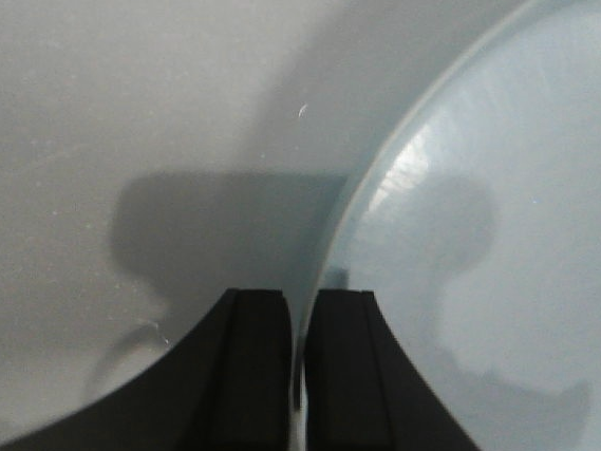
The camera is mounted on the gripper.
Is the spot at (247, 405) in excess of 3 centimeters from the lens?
yes

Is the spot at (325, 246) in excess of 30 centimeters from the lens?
no

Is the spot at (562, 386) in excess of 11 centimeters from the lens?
yes

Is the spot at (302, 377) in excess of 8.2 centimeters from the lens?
yes

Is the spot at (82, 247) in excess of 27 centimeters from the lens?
no

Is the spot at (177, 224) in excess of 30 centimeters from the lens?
no

